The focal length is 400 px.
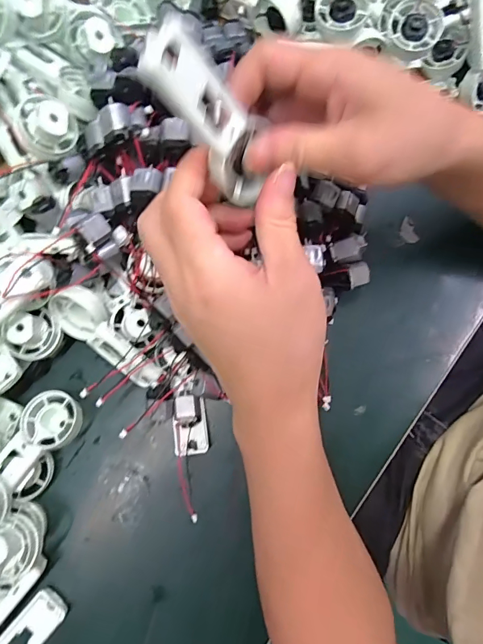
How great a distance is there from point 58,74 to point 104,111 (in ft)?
0.216

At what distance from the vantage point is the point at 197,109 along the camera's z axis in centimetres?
18.0

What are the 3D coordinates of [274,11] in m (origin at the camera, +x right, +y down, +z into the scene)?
(0.025, -0.242, 0.313)

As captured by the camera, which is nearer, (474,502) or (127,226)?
(127,226)

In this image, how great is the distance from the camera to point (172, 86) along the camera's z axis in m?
0.168

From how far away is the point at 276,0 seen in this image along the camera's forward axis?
1.009ft

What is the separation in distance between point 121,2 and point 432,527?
0.548 m

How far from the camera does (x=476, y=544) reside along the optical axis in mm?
300

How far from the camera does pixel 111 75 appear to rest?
0.267 m

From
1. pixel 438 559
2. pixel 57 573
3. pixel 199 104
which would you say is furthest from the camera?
pixel 438 559

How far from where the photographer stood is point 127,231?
11.66 inches

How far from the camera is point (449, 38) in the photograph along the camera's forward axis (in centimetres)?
34.9

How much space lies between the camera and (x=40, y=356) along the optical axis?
11.68 inches

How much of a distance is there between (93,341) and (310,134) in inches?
7.92

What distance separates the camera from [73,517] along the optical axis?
0.299 metres

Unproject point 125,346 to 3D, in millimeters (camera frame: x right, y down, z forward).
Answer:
(-85, 18, 292)

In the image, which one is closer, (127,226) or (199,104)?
(199,104)

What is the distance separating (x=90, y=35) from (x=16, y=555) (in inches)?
14.27

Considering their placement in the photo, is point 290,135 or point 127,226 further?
point 127,226

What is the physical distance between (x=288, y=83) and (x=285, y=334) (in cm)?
13.2

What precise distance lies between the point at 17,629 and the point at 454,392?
44.6 centimetres

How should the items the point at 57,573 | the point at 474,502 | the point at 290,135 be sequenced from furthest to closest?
the point at 474,502 > the point at 57,573 > the point at 290,135

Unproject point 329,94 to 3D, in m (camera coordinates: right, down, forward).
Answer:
(0.045, -0.116, 0.204)
